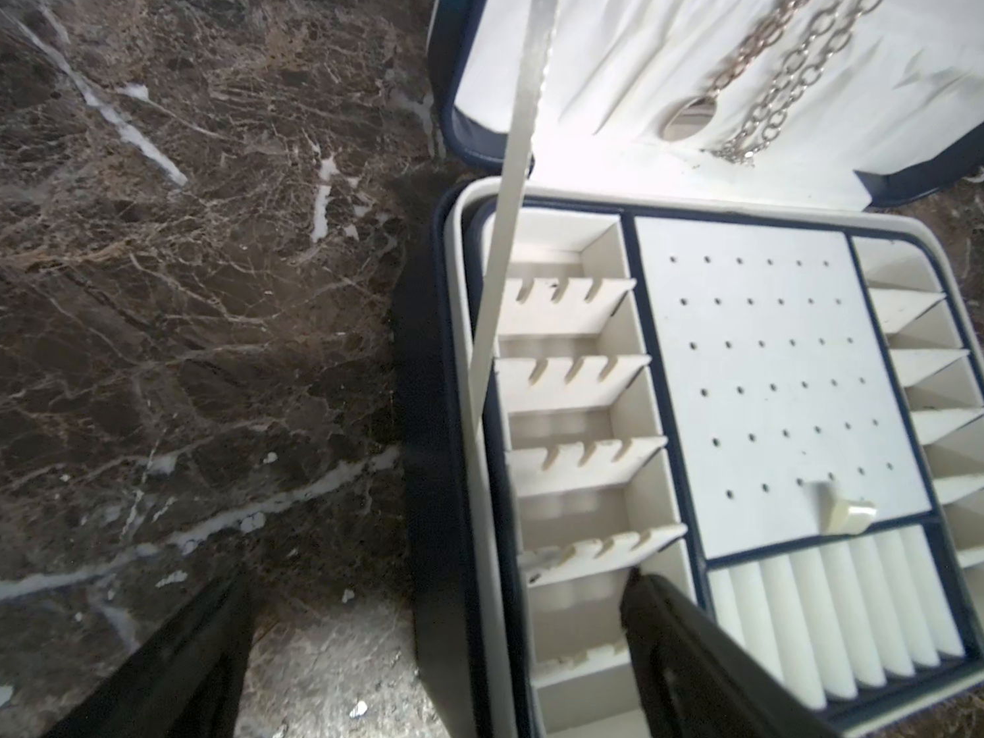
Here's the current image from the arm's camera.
Query: What's the left-right and up-down distance between where the gripper is pointing and the lid at pixel x=955, y=71?
Options: 0.18m to the left / 0.10m down | 0.18m to the right / 0.10m up | 0.18m to the right / 0.10m down | 0.18m to the left / 0.10m up
Result: 0.18m to the right / 0.10m up
Query: Tell me whether the jaws would still fall short of the lid at pixel x=955, y=71 once pushed 0.07m along their axis.
Options: No | Yes
Result: Yes
